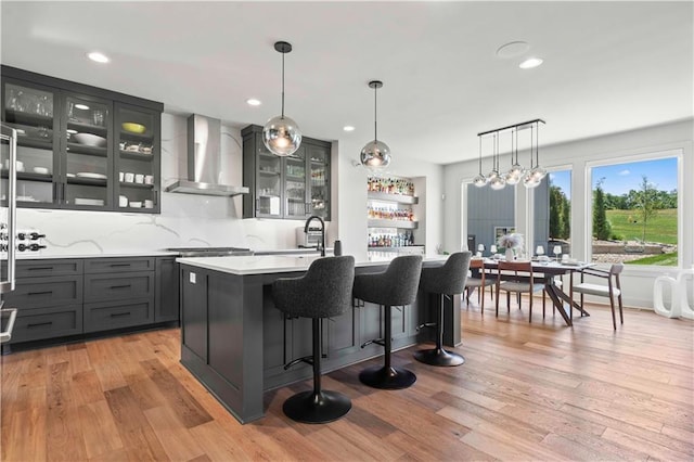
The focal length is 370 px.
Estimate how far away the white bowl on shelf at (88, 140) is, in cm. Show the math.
Opposite edges: (73, 136), (105, 142)
True size ≈ 35.4 cm
Apparent size = sqrt((105 - 73)^2 + (142 - 136)^2) = 33 px
Depth = focal length * true size / apparent size = 370 * 35.4 / 33 = 396.9 cm
